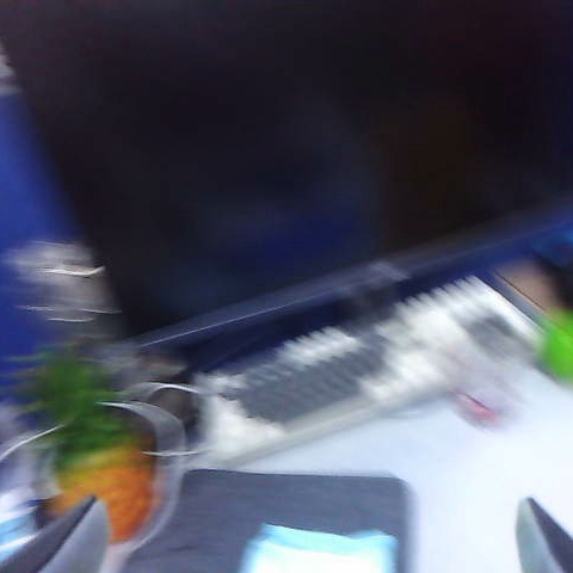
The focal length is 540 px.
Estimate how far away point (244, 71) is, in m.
0.495
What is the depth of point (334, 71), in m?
0.522
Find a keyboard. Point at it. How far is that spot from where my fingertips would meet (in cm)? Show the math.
Where the fingertips would meet: pixel (308, 505), depth: about 9.5 cm
Keyboard: pixel (336, 376), depth: about 70.5 cm
Forward = object depth - fingertip depth = 70.5 - 9.5 = 61.0 cm
Right of the fingertips: about -2.3 cm
Down from the fingertips: about 7.8 cm
Straight-line distance = sqrt(forward^2 + right^2 + down^2) = sqrt(61.0^2 + (-2.3)^2 + 7.8^2) = 61.5 cm
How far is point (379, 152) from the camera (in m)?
0.575
